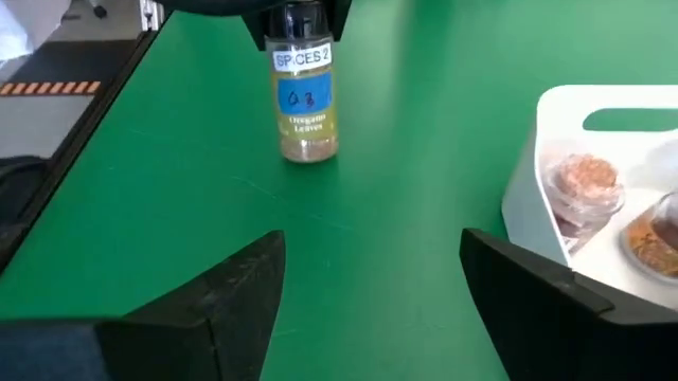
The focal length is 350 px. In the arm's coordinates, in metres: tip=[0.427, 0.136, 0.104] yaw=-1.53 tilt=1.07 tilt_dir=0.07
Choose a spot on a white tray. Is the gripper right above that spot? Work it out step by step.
White tray: pixel (641, 152)
Spot straight below the gripper: (366, 347)
Offset right in the image: about 0.171 m
Offset up in the image: about 0.096 m
Image right, in the arm's axes = (cos(yaw), sin(yaw)) = (cos(-1.53), sin(-1.53)) = (0.041, -0.999)
Image up, in the arm's axes = (-sin(yaw), cos(yaw)) = (0.999, 0.041)
Move = offset right * image right + offset up * image up = 0.171 * (0.041, -0.999) + 0.096 * (0.999, 0.041) = (0.103, -0.167) m
Target = tip + move = (0.427, 0.136) + (0.103, -0.167) = (0.530, -0.031) m
Length of the move = sqrt(0.103^2 + (-0.167)^2) = 0.196 m
Lined up (within 0.02 m)? 0.196 >= 0.02, so no
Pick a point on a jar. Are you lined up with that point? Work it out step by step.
Jar: pixel (583, 185)
Spot straight below the gripper: (366, 347)
Offset right in the image: about 0.112 m
Offset up in the image: about 0.058 m
Image right, in the arm's axes = (cos(yaw), sin(yaw)) = (cos(-1.53), sin(-1.53)) = (0.041, -0.999)
Image up, in the arm's axes = (-sin(yaw), cos(yaw)) = (0.999, 0.041)
Move = offset right * image right + offset up * image up = 0.112 * (0.041, -0.999) + 0.058 * (0.999, 0.041) = (0.063, -0.110) m
Target = tip + move = (0.427, 0.136) + (0.063, -0.110) = (0.490, 0.026) m
Length of the move = sqrt(0.063^2 + (-0.110)^2) = 0.127 m
Lined up (within 0.02 m)? 0.127 >= 0.02, so no
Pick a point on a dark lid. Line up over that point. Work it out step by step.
Dark lid: pixel (298, 19)
Spot straight below the gripper: (366, 347)
Offset right in the image: about -0.032 m
Offset up in the image: about 0.143 m
Image right, in the arm's axes = (cos(yaw), sin(yaw)) = (cos(-1.53), sin(-1.53)) = (0.041, -0.999)
Image up, in the arm's axes = (-sin(yaw), cos(yaw)) = (0.999, 0.041)
Move = offset right * image right + offset up * image up = -0.032 * (0.041, -0.999) + 0.143 * (0.999, 0.041) = (0.142, 0.038) m
Target = tip + move = (0.427, 0.136) + (0.142, 0.038) = (0.569, 0.174) m
Length of the move = sqrt(0.142^2 + 0.038^2) = 0.147 m
Lined up before moving (within 0.02 m)? 0.147 >= 0.02, so no
